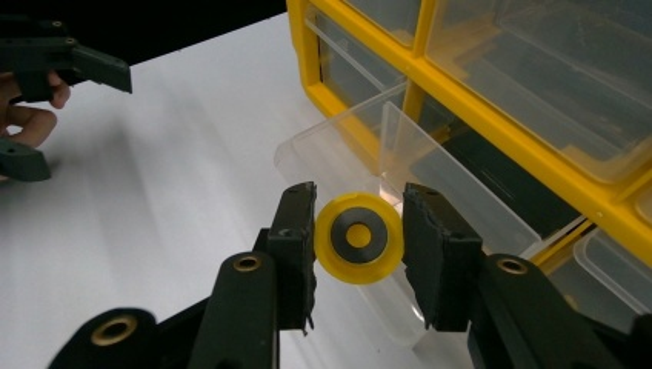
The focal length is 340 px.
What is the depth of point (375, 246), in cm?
8.6
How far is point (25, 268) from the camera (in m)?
0.263
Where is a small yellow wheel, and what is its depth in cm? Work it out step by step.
Pixel: (359, 226)
Opposite edges: (358, 192), (358, 283)
Size in pixels = 283 - 192 = 91 px
Physical size: about 2.3 cm
Distance = focal length * physical size / size in pixels = 340 * 2.3 / 91 = 8.6 cm
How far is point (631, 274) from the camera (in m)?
0.137
